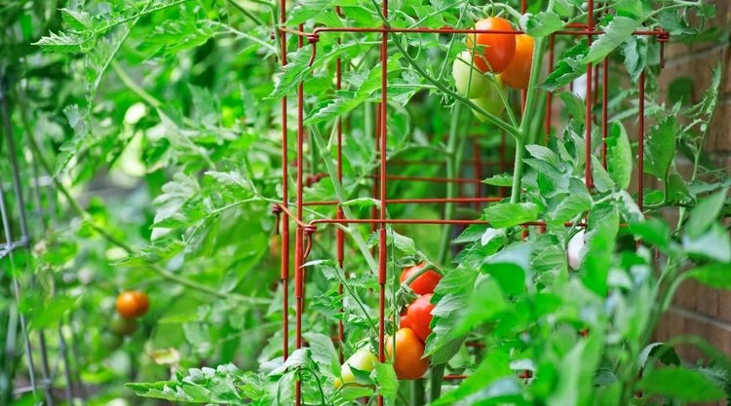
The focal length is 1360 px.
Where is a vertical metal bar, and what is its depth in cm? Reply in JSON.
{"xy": [338, 205], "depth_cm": 160.4}
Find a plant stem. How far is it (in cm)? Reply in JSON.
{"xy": [527, 116], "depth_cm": 141.4}
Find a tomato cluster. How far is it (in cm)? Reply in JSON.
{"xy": [404, 336], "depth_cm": 142.7}
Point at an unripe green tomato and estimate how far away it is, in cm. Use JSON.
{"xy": [469, 77], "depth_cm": 142.3}
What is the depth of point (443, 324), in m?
1.339
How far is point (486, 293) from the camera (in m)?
1.086
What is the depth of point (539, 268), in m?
1.278
